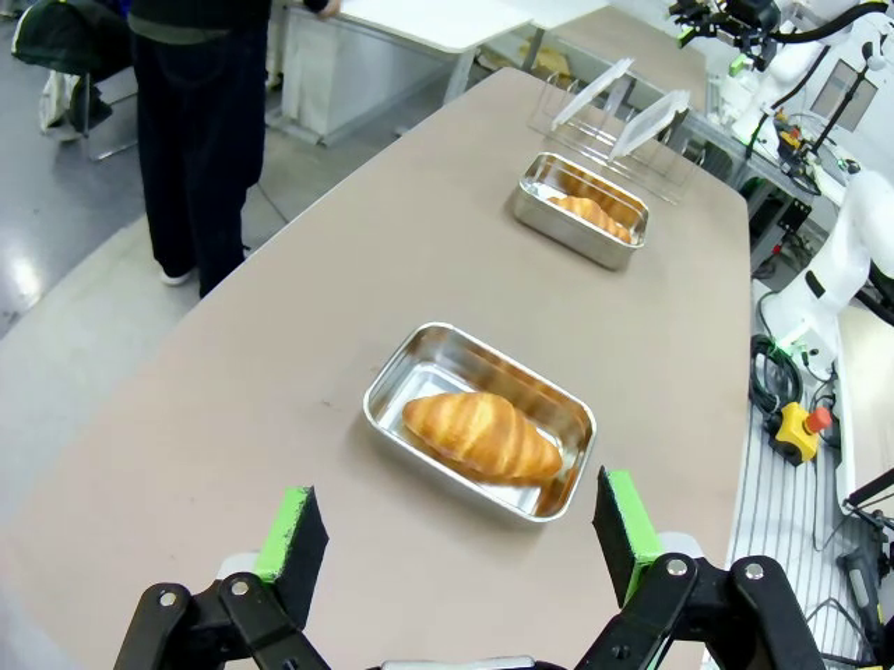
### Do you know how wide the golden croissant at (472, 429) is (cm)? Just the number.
7.1

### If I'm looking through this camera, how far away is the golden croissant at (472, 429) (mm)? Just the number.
422

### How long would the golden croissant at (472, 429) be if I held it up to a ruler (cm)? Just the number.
13.8

